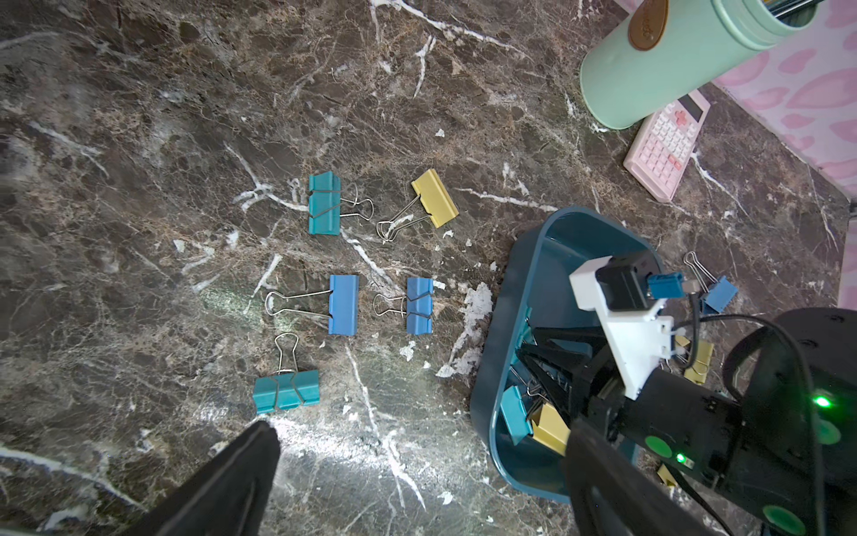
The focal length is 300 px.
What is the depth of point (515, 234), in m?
0.340
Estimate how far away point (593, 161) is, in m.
0.379
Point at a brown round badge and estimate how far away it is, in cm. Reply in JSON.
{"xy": [647, 25], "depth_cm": 29.8}
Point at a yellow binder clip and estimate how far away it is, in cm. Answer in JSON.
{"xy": [438, 205], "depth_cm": 30.0}
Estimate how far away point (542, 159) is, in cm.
35.7
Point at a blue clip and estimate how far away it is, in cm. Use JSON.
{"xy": [340, 317], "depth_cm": 27.2}
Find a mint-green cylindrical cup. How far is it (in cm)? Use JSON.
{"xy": [715, 32], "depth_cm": 26.0}
